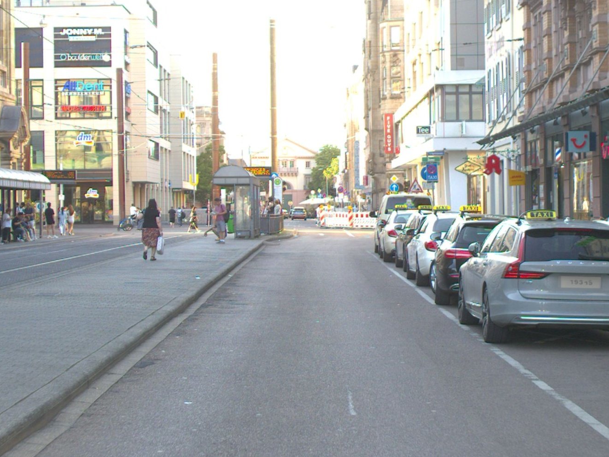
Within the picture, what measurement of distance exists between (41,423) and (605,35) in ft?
105

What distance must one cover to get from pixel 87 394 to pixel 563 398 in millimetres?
3970

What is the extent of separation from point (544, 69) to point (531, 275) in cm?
3380

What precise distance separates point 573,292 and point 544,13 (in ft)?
112

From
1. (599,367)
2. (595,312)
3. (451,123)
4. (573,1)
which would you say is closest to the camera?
(599,367)

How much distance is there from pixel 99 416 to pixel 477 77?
2653 inches

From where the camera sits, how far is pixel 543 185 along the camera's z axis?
5007 cm

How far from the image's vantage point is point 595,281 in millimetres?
17412

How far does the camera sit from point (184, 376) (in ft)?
47.3

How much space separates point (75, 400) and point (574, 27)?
3509 centimetres

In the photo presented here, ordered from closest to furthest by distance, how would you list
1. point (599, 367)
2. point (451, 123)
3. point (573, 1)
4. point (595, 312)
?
1. point (599, 367)
2. point (595, 312)
3. point (573, 1)
4. point (451, 123)

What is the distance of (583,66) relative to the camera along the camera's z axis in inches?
1643

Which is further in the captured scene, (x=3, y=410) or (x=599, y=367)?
(x=599, y=367)

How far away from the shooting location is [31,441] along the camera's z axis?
10105 millimetres

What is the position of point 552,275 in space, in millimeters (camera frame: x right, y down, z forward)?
(2739, 522, 17478)

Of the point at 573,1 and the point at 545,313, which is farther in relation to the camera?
the point at 573,1

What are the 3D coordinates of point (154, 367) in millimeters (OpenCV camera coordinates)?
(-1455, 1334, 15340)

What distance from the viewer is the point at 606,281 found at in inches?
685

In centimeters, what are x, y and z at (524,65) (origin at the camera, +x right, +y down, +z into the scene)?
(763, -564, 5502)

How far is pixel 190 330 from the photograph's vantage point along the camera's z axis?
19.7 metres

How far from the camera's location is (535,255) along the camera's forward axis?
17.5 m

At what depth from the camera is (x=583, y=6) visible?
137 ft

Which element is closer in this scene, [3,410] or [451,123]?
[3,410]
